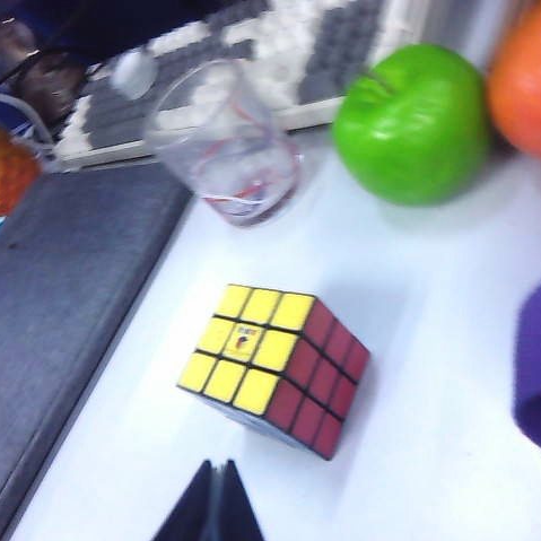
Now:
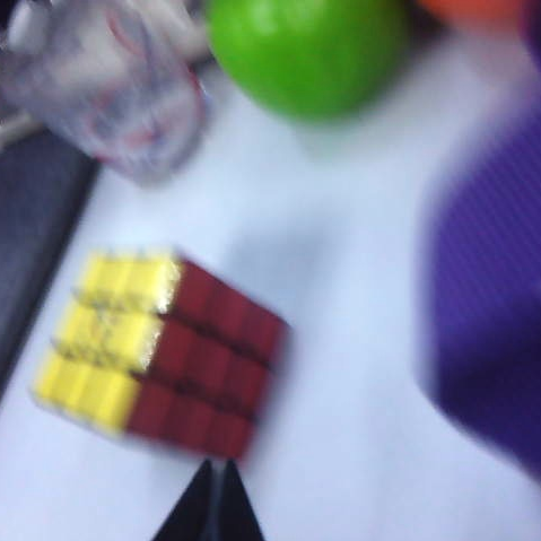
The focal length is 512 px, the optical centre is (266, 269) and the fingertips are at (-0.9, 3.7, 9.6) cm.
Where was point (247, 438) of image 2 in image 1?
[339, 435]
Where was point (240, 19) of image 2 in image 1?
[363, 125]
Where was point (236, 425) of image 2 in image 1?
[334, 424]
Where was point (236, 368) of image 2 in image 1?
[339, 382]
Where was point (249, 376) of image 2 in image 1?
[346, 389]
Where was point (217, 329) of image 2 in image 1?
[331, 351]
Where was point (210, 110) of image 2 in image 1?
[301, 173]
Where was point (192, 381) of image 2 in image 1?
[312, 388]
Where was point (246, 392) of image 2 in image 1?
[343, 401]
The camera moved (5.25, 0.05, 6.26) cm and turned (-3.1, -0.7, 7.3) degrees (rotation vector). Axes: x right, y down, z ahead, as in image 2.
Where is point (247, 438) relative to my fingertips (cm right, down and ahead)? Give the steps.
Same point in image 1: (339, 435)
Lens distortion: small
With the camera's turn undone = (339, 435) rotated by (3.1, 0.7, -7.3) degrees = (363, 394)
Shift in x = 363 − 247 = 116 px
Pixels from centre = 363 − 266 = 97 px
Depth = (focal length × move right − pixels from centre × move ahead) ÷ shift = (512 × 5.25 − 97 × 6.26) ÷ 116 = (2688 − 607.22) ÷ 116 = 2080.78 ÷ 116 = 17.9 cm
Right of the camera = (x − centre x) × depth ÷ focal length = (247 − 266) × 17.9 ÷ 512 = -0.7 cm
Down from the camera = (y − centre y) × depth ÷ focal length = (438 − 269) × 17.9 ÷ 512 = 5.9 cm
Offset = (right, down, depth) − fingertips = (-0.7, 5.9, 17.9) − (-0.9, 3.7, 9.6) = (0.2, 2.2, 8.3) cm
Would closing now pinch that exact spot? no
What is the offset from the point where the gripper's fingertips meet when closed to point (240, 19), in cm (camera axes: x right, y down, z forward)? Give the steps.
Same point in image 1: (363, 125)
Lens distortion: small
With the camera's turn undone = (363, 125) rotated by (3.1, 0.7, -7.3) degrees = (350, 82)
Shift in x = 350 − 240 = 110 px
Pixels from centre = 350 − 266 = 84 px
Depth = (focal length × move right − pixels from centre × move ahead) ÷ shift = (512 × 5.25 − 84 × 6.26) ÷ 110 = (2688 − 525.84) ÷ 110 = 2162.16 ÷ 110 = 19.7 cm
Right of the camera = (x − centre x) × depth ÷ focal length = (240 − 266) × 19.7 ÷ 512 = -1.0 cm
Down from the camera = (y − centre y) × depth ÷ focal length = (19 − 269) × 19.7 ÷ 512 = -9.6 cm
Offset = (right, down, depth) − fingertips = (-1.0, -9.6, 19.7) − (-0.9, 3.7, 9.6) = (-0.1, -13.3, 10.1) cm
Would closing now pinch that exact spot? no
